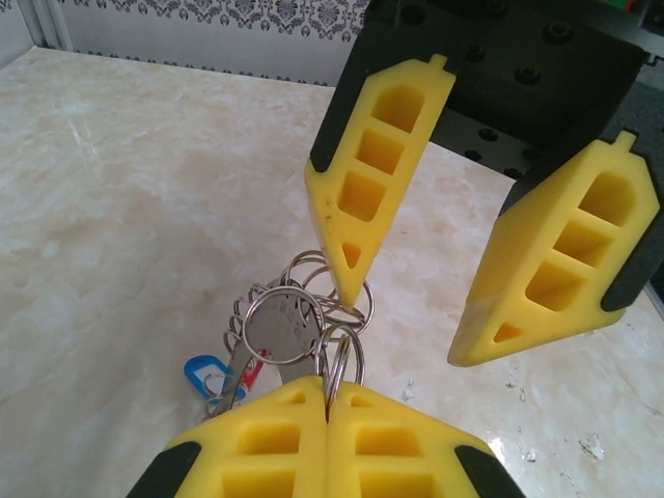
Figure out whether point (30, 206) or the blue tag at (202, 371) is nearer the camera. The blue tag at (202, 371)
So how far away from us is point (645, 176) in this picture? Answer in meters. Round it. 0.09 m
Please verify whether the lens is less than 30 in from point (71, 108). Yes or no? Yes
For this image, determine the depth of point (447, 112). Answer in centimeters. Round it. 14 cm
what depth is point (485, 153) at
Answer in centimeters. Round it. 14 cm
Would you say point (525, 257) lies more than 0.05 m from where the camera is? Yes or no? Yes
